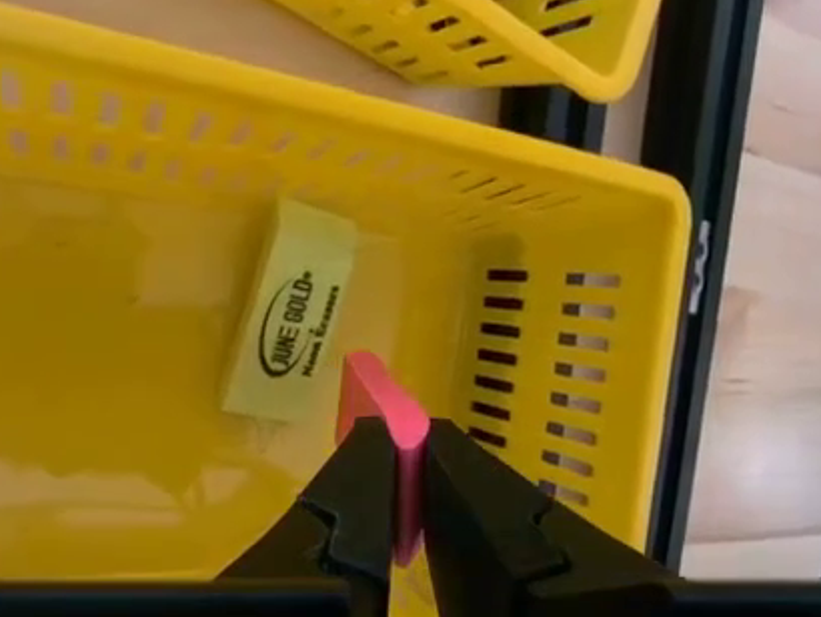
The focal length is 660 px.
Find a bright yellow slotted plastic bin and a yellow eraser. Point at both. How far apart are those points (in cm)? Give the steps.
Bright yellow slotted plastic bin: pixel (5, 175), depth ≈ 12.9 cm
Yellow eraser: pixel (303, 271), depth ≈ 14.7 cm
Difference across the image ≈ 6.1 cm
Depth difference = 14.7 − 12.9 = 1.8 cm
Total distance = √(difference across the image² + depth difference²) = √(6.1² + 1.8²) = 6.4 cm
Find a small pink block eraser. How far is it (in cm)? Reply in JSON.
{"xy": [375, 397], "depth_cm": 11.1}
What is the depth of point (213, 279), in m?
0.149
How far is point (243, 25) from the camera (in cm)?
14.9
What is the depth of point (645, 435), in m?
0.135
